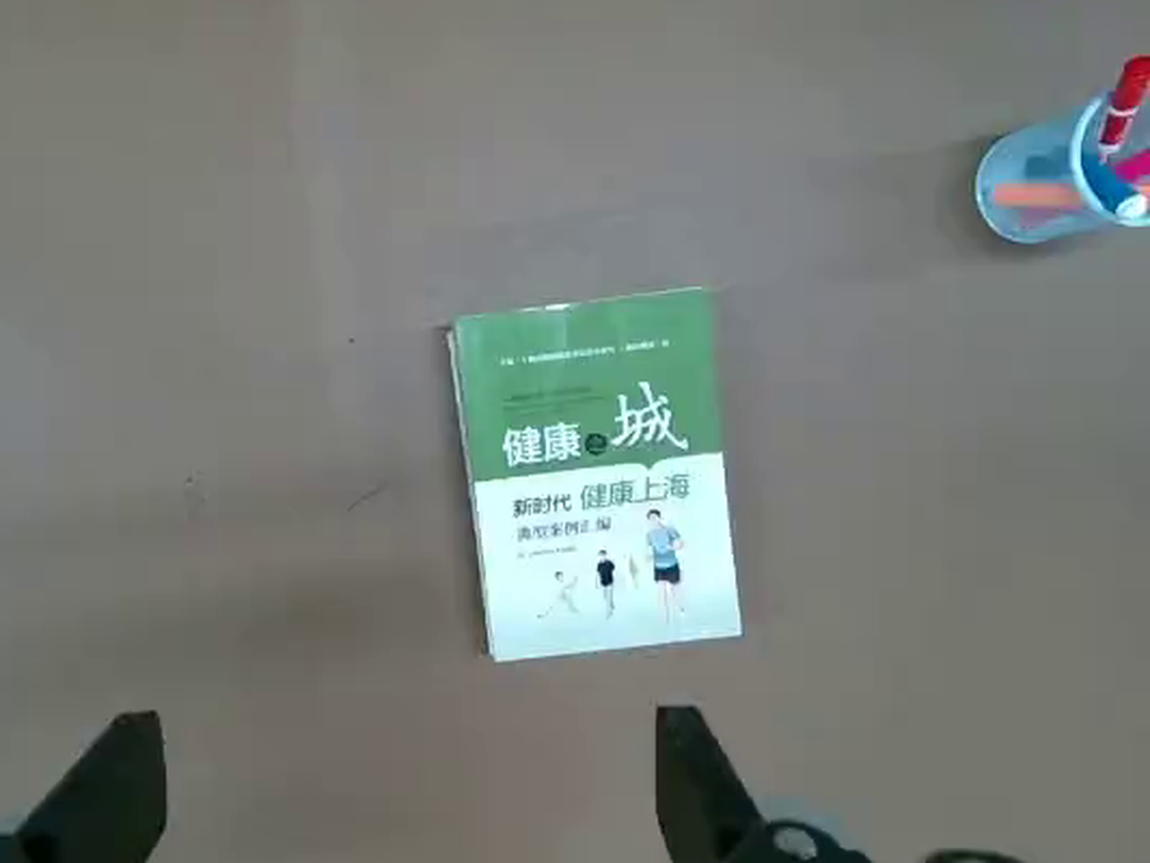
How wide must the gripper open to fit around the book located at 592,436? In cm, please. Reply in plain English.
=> The book located at 592,436 has a width of 17.3 cm.
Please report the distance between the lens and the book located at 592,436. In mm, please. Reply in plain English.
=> Relative to the camera, the book located at 592,436 sits at a depth of 571 mm.
